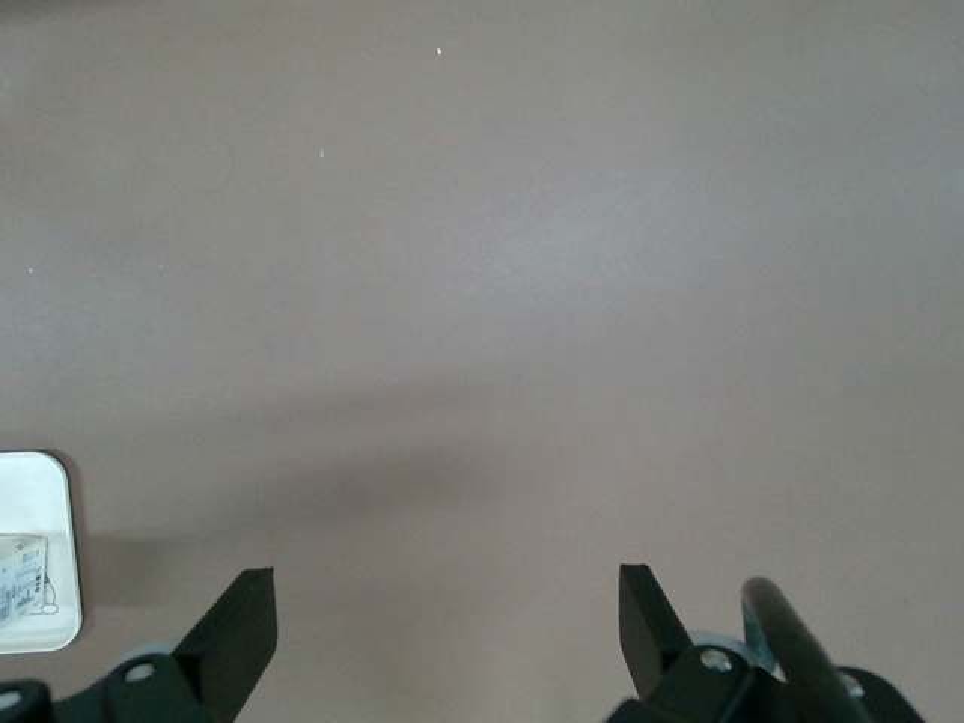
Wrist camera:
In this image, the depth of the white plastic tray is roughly 24 in.
